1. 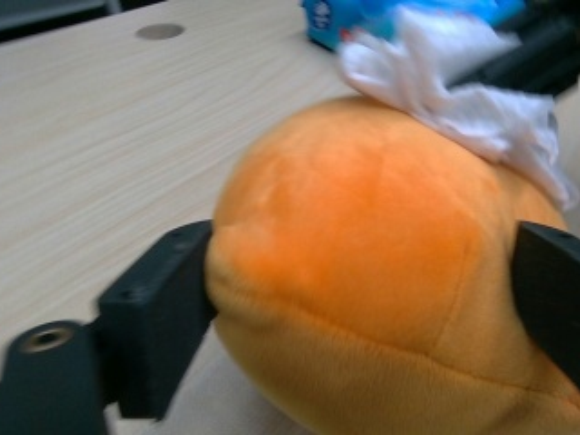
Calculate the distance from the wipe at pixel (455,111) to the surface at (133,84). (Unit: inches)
12.1 inches or so.
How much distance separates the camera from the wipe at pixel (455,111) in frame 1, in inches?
Around 4.3 inches.
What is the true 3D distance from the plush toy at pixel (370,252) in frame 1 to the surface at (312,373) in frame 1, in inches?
Roughly 1.1 inches.
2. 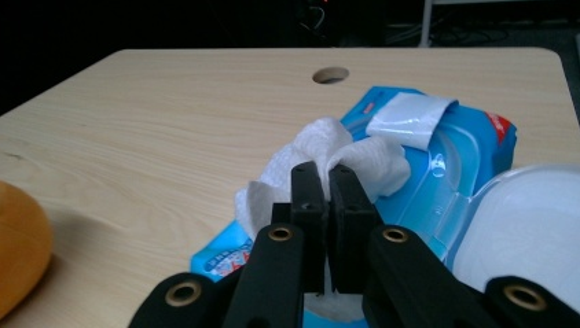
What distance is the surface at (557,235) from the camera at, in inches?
It's about 4.9 inches away.
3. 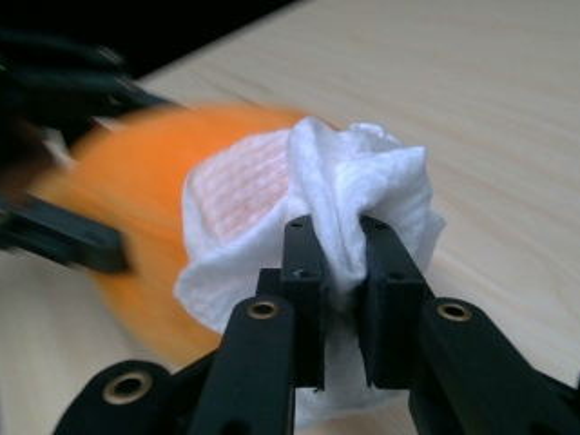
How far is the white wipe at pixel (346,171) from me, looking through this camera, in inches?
It's 3.9 inches away.
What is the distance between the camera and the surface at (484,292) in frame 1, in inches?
About 3.2 inches from the camera.
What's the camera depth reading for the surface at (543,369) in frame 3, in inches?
Approximately 6.3 inches.
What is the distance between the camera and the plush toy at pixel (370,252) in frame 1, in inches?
The plush toy at pixel (370,252) in frame 1 sits about 3.1 inches away.
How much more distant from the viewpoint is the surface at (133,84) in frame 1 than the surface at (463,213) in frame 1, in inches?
Just about 10.3 inches.
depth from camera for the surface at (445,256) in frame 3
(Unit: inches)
Maybe 8.2 inches.
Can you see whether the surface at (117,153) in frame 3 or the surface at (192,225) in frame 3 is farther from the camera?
I'd go with the surface at (117,153) in frame 3.
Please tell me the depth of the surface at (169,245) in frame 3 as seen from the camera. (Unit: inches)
I'd estimate 4.4 inches.
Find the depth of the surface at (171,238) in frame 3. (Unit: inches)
Maybe 4.4 inches.
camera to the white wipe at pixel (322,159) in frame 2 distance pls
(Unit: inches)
It's roughly 4.0 inches from the lens.
